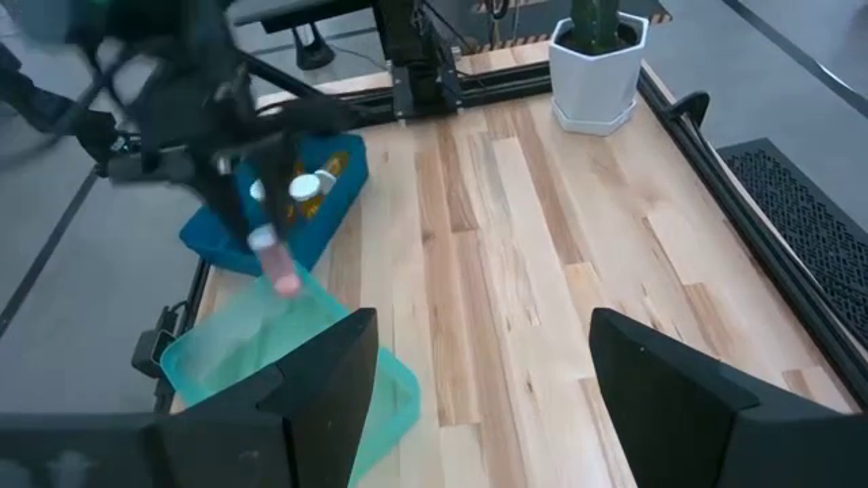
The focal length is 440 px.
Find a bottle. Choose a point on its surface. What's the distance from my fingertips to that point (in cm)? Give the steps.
Where the fingertips would meet: pixel (481, 319), depth ≈ 10.9 cm
Bottle: pixel (269, 248), depth ≈ 36.5 cm
Forward = object depth − fingertip depth = 36.5 − 10.9 = 25.6 cm
Right of the fingertips ≈ -15.2 cm
Down from the fingertips ≈ -1.5 cm
Straight-line distance = √(forward² + right² + down²) = √(25.6² + (-15.2)² + (-1.5)²) = 29.8 cm
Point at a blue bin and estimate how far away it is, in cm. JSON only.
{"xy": [206, 237], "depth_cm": 65.2}
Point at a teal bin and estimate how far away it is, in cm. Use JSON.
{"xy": [263, 324], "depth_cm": 57.7}
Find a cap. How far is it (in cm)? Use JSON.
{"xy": [305, 187], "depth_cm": 63.7}
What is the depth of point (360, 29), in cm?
289.6
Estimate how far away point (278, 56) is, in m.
2.76
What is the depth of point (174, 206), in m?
2.11
